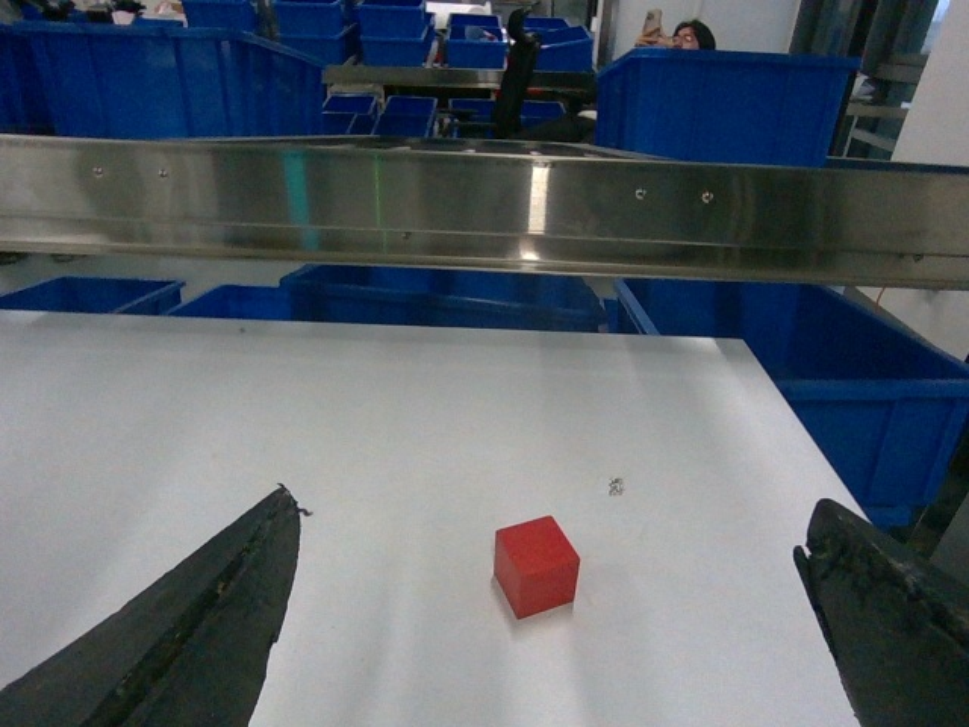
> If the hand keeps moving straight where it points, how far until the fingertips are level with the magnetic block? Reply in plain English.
The remaining forward travel before the fingers are even with the magnetic block is 5.7 in.
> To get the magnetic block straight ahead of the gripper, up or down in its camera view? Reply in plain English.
In the camera picture, the vertical way to aim at the magnetic block is down.
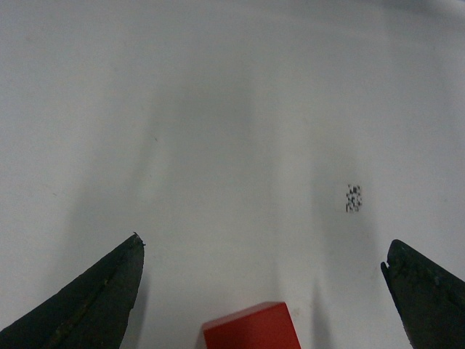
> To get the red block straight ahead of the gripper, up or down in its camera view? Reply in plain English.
In the camera picture, the vertical way to aim at the red block is down.
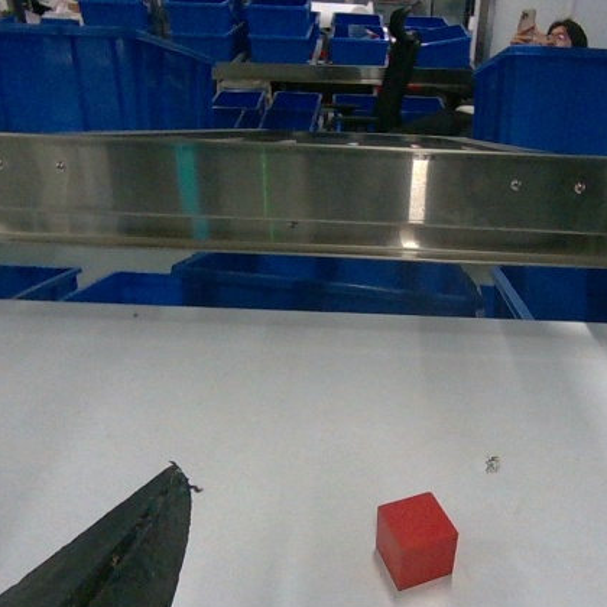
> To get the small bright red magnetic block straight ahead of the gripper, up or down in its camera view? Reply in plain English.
In the camera picture, the vertical way to aim at the small bright red magnetic block is down.
